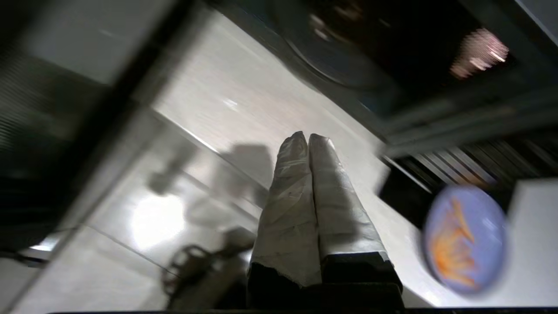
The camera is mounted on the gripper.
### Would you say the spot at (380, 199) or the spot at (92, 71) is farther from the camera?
the spot at (380, 199)

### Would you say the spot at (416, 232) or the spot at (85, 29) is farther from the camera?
the spot at (416, 232)

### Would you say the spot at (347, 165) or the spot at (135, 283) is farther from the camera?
the spot at (135, 283)

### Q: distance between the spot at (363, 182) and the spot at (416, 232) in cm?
approximately 13.5 cm

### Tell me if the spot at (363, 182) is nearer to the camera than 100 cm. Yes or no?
yes

